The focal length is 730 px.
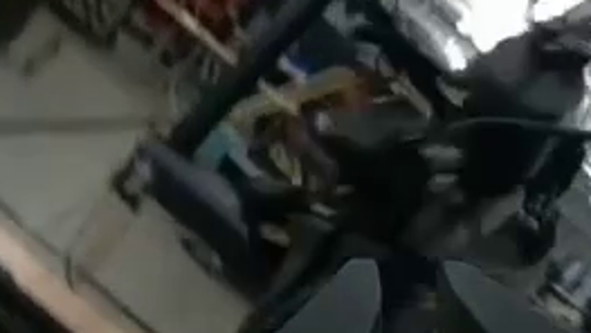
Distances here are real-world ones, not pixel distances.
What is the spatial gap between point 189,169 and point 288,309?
708 millimetres

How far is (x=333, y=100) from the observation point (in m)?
1.223

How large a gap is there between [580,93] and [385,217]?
0.434 ft

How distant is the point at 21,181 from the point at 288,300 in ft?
10.045

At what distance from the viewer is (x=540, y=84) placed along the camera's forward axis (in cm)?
39.3

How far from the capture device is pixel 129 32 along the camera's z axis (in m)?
4.920

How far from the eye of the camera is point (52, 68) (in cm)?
494.2

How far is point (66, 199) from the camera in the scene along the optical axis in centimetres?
334.6

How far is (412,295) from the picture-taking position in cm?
36.1

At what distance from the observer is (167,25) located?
490.3 cm

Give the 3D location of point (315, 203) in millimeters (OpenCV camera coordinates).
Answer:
(12, 21, 415)

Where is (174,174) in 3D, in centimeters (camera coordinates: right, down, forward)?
(-16.7, 1.1, 103.0)

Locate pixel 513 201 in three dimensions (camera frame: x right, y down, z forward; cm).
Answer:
(12.5, 2.0, 40.8)

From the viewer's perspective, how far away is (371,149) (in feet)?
1.243

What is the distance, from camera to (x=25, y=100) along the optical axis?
13.439ft
